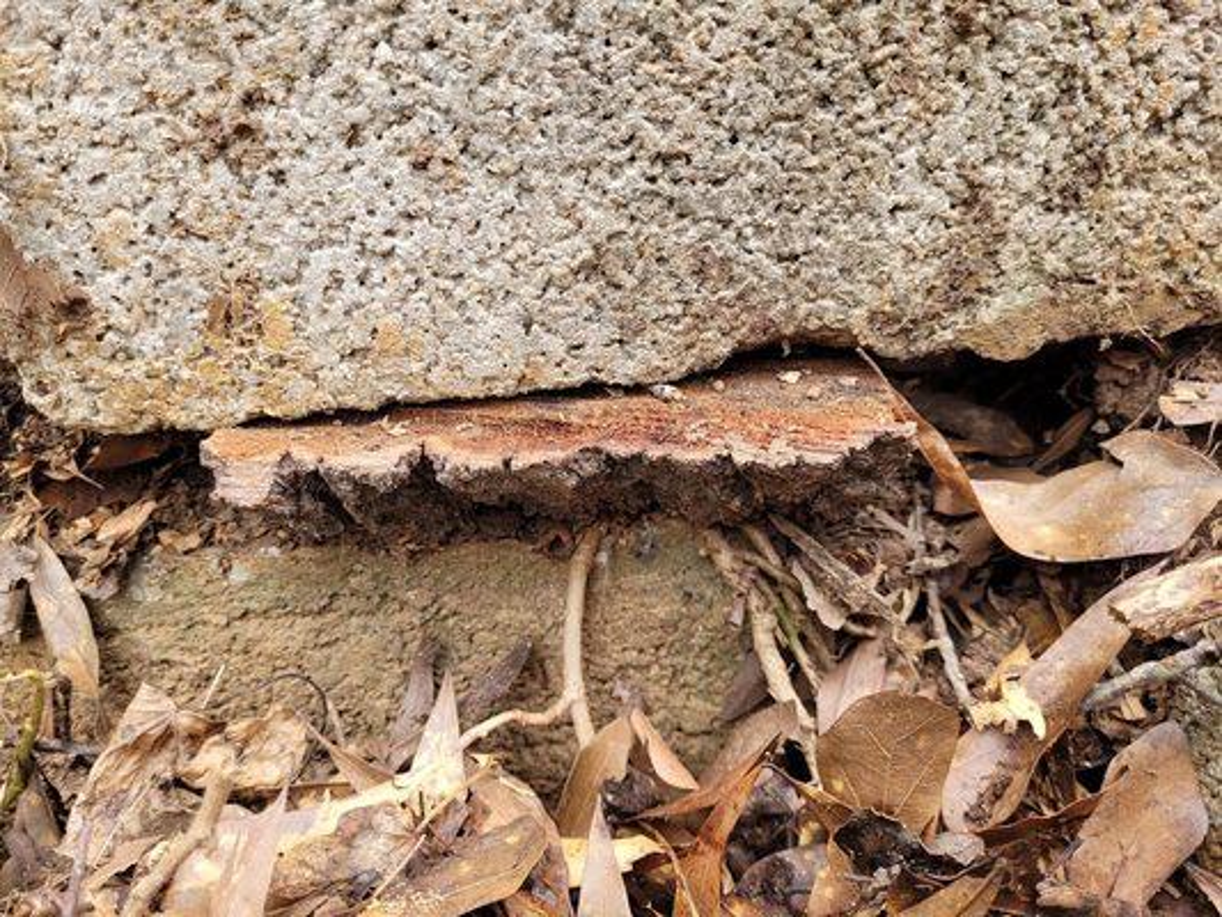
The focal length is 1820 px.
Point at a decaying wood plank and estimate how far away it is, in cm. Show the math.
Location: (588, 450)
Edge pixels: (216, 471), (911, 429)
Size in pixels = sqrt((911 - 216)^2 + (471 - 429)^2) = 696 px
True size ≈ 19.3 cm
Distance = focal length * true size / size in pixels = 1820 * 19.3 / 696 = 50.5 cm
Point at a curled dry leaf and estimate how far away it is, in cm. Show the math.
Location: (1058, 700)
Edge pixels: (952, 828), (1140, 576)
Size in pixels = sqrt((1140 - 952)^2 + (828 - 576)^2) = 314 px
True size ≈ 8.8 cm
Distance = focal length * true size / size in pixels = 1820 * 8.8 / 314 = 51.0 cm
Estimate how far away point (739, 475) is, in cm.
50.2
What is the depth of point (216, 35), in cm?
48.3
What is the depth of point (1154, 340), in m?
0.544
